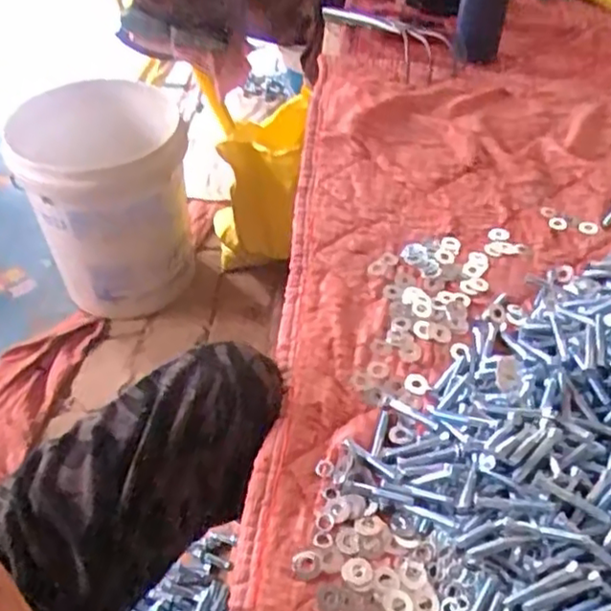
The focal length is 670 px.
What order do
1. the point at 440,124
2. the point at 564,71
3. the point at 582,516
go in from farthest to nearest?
the point at 564,71 → the point at 440,124 → the point at 582,516

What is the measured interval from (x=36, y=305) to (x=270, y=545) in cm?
84.0

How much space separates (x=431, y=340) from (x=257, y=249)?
601mm

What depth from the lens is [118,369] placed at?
113.3cm

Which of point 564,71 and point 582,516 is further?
point 564,71

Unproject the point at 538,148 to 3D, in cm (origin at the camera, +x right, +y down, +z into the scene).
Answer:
(28.3, -19.0, 81.3)

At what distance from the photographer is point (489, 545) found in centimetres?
48.3

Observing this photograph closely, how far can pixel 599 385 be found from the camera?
567mm

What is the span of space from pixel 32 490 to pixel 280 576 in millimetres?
203

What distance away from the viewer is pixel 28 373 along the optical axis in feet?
3.58

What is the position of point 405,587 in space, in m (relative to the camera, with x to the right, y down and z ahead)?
(0.073, 0.205, 0.481)

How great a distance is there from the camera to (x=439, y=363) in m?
0.62

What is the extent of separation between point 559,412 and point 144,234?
2.194ft

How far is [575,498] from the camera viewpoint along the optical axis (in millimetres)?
484

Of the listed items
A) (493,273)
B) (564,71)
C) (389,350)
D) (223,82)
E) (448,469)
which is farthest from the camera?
(223,82)

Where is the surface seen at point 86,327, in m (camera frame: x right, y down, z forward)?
(-0.378, 0.037, 1.157)

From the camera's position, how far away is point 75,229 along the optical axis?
3.382 feet

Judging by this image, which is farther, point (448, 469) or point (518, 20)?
point (518, 20)

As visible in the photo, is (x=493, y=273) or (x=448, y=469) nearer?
(x=448, y=469)

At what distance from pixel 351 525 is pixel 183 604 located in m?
0.48

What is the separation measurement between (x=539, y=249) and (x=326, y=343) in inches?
10.89

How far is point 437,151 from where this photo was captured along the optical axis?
0.82 metres

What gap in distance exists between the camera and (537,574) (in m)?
0.47
